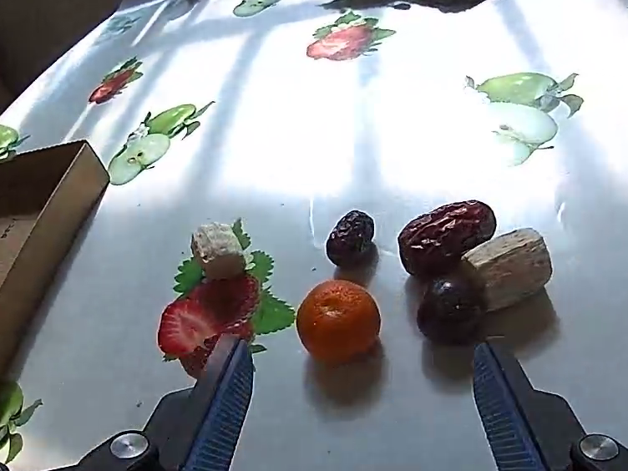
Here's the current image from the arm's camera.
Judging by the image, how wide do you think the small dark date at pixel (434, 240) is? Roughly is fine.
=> About 24 mm
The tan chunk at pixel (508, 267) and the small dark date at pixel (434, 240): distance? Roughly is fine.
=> About 33 mm
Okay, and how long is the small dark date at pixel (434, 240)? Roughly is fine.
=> About 44 mm
